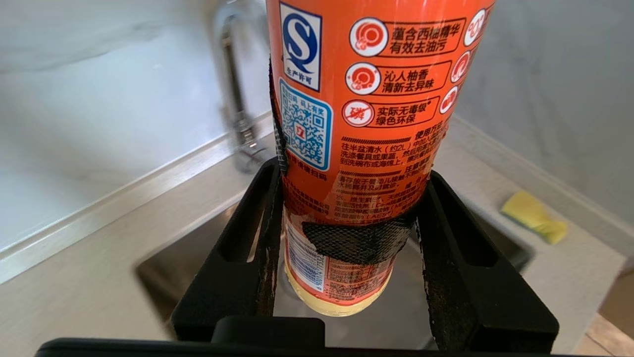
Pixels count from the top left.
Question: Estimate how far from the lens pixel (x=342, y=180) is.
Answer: That's 9.5 centimeters.

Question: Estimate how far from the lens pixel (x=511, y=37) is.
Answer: That's 49.0 centimeters.

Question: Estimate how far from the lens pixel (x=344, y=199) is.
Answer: That's 10.0 centimeters.

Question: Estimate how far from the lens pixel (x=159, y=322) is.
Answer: That's 43.8 centimeters.

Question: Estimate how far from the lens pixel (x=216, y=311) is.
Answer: That's 7.3 centimeters.

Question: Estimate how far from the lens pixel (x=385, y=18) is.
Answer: That's 6.4 centimeters.

